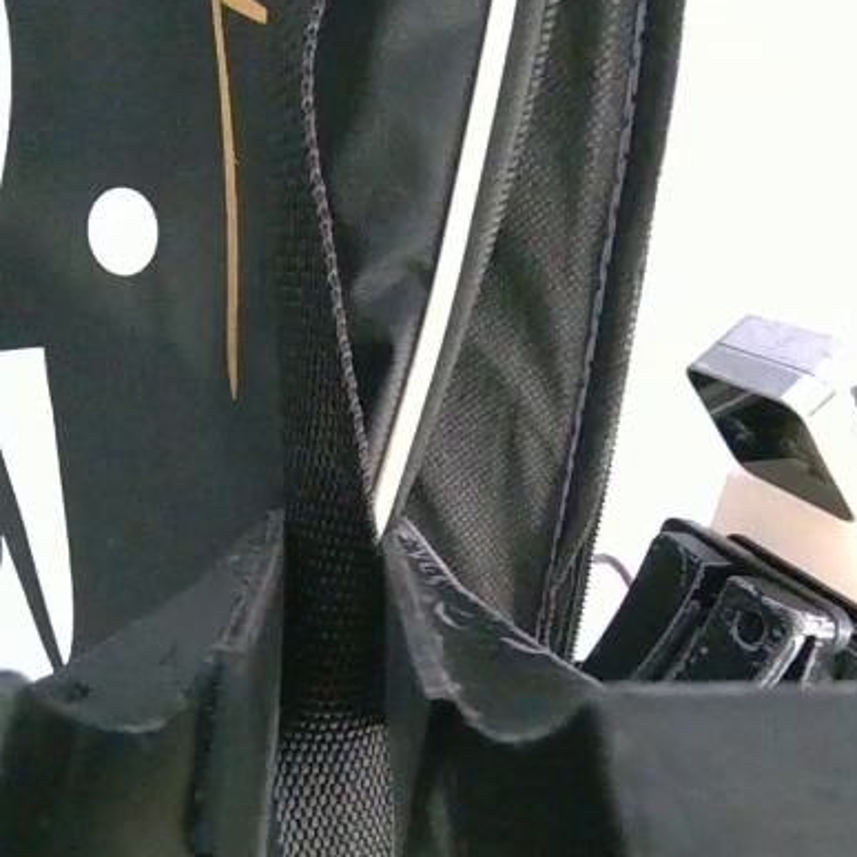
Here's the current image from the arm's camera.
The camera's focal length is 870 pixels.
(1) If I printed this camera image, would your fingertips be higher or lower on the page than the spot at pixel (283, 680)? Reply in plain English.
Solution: In the camera image, the fingertips appear higher than the spot at pixel (283, 680).
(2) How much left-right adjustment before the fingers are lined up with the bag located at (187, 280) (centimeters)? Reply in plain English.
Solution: Laterally, the bag located at (187, 280) lies away from the gripper tips by 2.7 cm left.
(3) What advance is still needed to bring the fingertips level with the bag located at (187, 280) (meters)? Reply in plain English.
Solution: The forward offset of the bag located at (187, 280) from the gripper's fingertips along the gripper's pointing direction is 0.044 m.
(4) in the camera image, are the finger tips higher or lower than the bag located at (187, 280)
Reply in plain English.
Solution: The finger tips are lower in the camera image.
